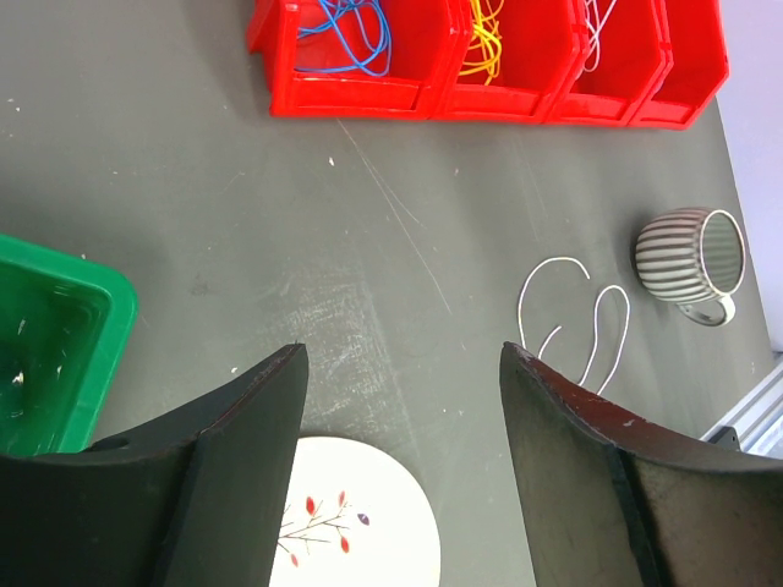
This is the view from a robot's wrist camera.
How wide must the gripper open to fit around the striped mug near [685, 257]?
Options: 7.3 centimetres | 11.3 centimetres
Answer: 11.3 centimetres
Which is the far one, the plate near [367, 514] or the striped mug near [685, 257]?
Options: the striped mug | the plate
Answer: the striped mug
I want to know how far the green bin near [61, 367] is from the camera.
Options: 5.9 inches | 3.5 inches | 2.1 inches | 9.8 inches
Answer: 9.8 inches
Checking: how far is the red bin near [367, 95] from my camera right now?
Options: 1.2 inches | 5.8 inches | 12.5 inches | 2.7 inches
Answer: 12.5 inches
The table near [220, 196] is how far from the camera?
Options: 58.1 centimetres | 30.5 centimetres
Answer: 30.5 centimetres
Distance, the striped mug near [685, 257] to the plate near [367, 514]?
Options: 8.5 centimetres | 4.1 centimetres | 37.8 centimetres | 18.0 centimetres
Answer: 37.8 centimetres
